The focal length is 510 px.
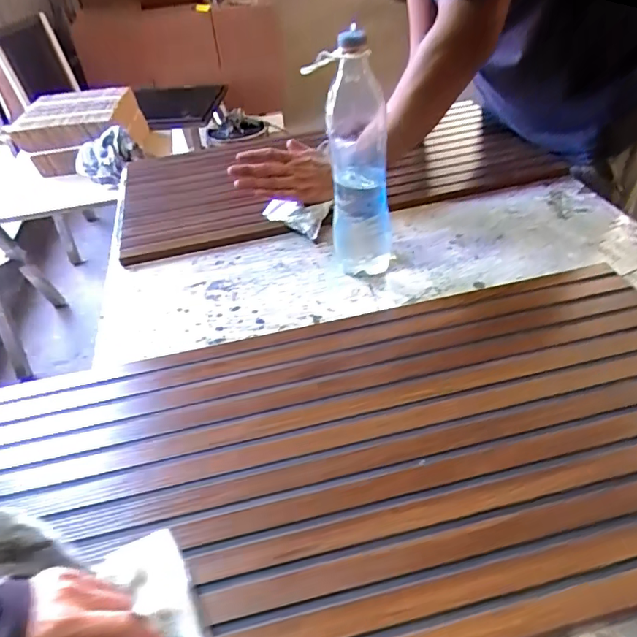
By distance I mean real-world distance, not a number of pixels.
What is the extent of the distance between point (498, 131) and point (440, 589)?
1047 millimetres

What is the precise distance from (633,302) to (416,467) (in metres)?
0.371

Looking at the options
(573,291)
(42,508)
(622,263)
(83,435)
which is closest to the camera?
(42,508)

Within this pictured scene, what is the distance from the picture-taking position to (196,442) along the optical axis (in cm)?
50.9

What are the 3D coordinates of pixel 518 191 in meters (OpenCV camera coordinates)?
(0.355, -0.225, 0.903)

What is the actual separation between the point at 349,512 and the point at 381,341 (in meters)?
0.221

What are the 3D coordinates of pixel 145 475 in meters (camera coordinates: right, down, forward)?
(-0.166, 0.150, 0.485)

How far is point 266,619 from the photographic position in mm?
380

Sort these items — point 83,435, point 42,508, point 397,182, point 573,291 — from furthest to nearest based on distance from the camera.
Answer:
point 397,182, point 573,291, point 83,435, point 42,508

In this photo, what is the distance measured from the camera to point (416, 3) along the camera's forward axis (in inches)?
39.74

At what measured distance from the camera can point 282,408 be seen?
1.749ft

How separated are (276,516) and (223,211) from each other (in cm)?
56.9

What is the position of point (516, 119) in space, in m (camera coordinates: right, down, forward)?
(0.389, -0.392, 1.001)

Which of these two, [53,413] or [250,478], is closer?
[250,478]

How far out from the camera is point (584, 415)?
1.644 ft

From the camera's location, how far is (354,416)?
0.520 m

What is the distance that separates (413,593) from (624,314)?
42.5cm

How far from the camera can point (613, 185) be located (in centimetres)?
96.9

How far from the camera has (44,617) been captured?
336 millimetres

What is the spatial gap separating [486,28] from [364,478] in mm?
615

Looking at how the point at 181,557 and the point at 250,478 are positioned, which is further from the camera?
the point at 250,478

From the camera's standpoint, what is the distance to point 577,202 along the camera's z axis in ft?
2.799
